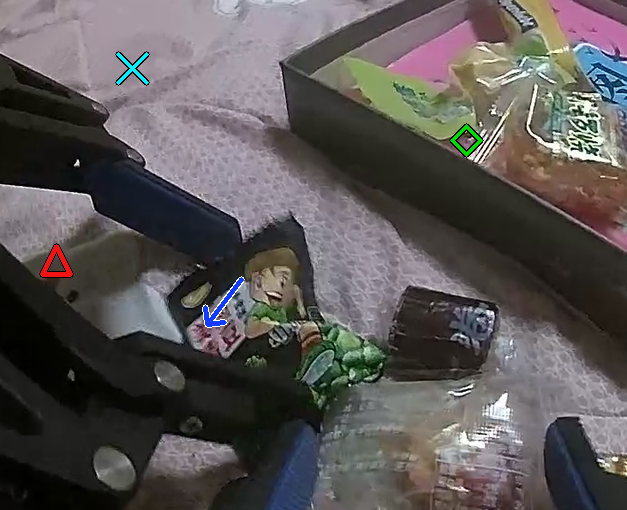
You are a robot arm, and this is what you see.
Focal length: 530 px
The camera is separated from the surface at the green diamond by 177 mm.
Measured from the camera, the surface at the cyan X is 280 mm away.
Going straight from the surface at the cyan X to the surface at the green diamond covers 203 mm.
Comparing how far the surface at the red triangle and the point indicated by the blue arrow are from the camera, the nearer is the point indicated by the blue arrow.
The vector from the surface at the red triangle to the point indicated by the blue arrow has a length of 84 mm.
